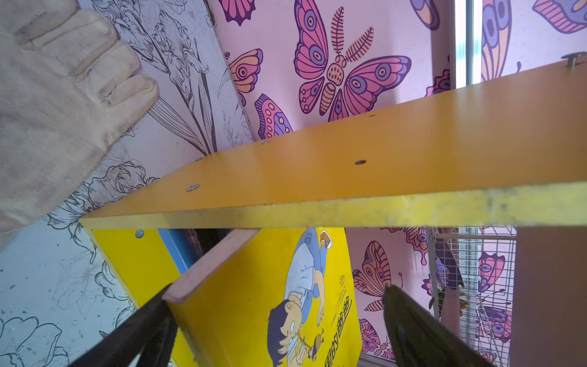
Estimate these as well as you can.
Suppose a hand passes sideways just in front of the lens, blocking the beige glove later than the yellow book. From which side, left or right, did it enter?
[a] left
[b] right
b
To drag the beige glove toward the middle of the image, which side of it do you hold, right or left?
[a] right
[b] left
a
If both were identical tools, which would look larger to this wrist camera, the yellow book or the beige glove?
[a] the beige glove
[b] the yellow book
b
